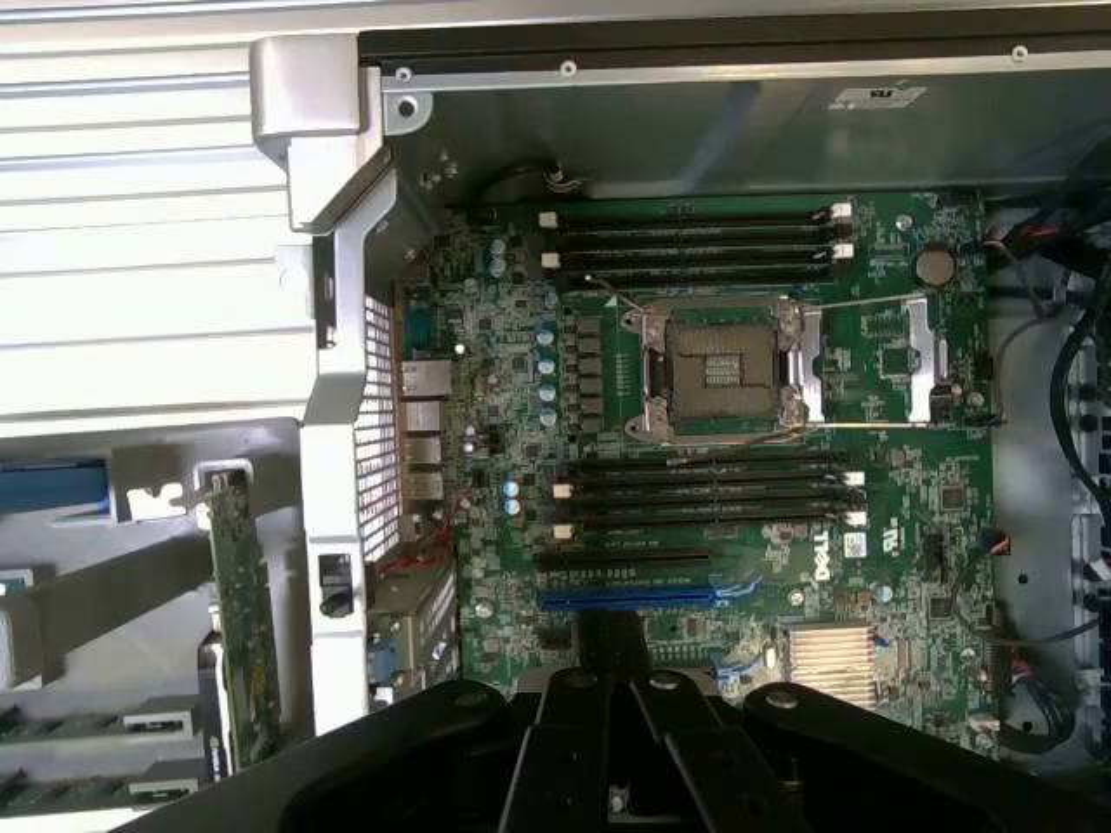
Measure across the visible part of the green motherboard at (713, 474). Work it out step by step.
Physical size: about 28.8 cm
Opposite edges: (442, 476), (989, 473)
Size in the image = sqrt((989 - 442)^2 + (476 - 473)^2) = 547 px
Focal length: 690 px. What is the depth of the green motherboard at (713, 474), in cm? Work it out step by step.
Distance from the camera = focal length * physical size / size in the image = 690 * 28.8 / 547 = 36.3 cm
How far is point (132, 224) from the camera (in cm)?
38.1
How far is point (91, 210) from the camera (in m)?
0.381
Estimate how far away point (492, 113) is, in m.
0.241
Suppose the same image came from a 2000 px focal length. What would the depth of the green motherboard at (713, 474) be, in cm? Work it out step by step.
Distance from the camera = focal length * physical size / size in the image = 2000 * 28.8 / 547 = 105.3 cm
